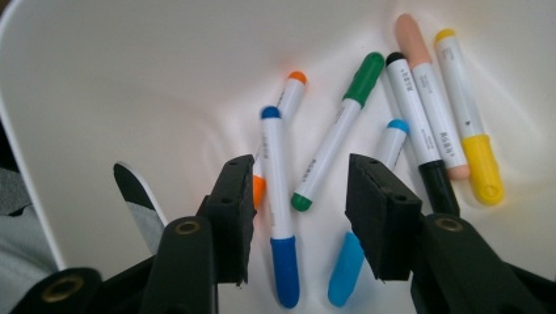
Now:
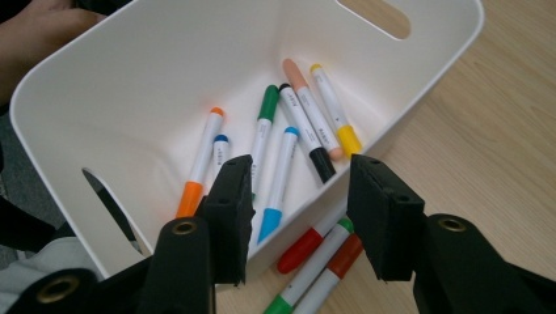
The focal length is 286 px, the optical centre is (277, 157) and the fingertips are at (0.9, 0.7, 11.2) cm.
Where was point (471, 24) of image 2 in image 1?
out of view
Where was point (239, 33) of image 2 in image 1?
out of view
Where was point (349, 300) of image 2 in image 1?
out of view
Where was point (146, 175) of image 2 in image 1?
[191, 156]
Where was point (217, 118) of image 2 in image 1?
[297, 86]
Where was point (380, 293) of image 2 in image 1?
out of view
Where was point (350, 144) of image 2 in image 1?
[483, 164]
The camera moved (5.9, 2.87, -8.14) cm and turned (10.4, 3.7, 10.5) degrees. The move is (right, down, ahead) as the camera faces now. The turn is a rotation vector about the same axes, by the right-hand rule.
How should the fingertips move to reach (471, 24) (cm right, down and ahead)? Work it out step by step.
In image 1: out of view, so can't triangulate
Estimated depth ≈ 17.1 cm
Right of the camera ≈ 11.7 cm
Down from the camera ≈ -8.1 cm
Offset = (right, down, depth) − fingertips = (11.7, -8.1, 17.1) − (0.9, 0.7, 11.2) = (10.8, -8.8, 5.9) cm
Between the fingers? no
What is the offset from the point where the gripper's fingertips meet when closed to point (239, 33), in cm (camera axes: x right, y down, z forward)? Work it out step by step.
In image 1: out of view, so can't triangulate
Estimated depth ≈ 27.9 cm
Right of the camera = (x − centre x) × depth ÷ focal length = (239 − 277) × 27.9 ÷ 286 = -3.7 cm
Down from the camera = (y − centre y) × depth ÷ focal length = (33 − 157) × 27.9 ÷ 286 = -12.1 cm
Offset = (right, down, depth) − fingertips = (-3.7, -12.1, 27.9) − (0.9, 0.7, 11.2) = (-4.6, -12.8, 16.7) cm
Between the fingers? no
